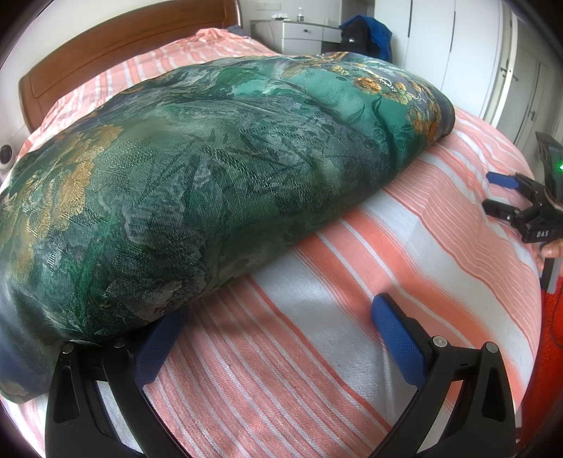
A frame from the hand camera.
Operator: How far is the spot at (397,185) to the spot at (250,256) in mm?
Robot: About 126 millimetres.
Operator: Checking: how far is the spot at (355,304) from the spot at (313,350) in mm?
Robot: About 31 millimetres.
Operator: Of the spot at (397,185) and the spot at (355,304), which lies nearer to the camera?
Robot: The spot at (355,304).
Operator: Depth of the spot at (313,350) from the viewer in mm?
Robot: About 92 millimetres.
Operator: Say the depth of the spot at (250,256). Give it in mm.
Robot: About 88 millimetres.
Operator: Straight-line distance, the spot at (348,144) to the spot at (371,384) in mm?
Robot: About 119 millimetres.
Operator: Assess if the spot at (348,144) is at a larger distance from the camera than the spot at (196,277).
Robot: Yes.
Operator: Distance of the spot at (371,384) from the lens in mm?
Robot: About 81 millimetres.
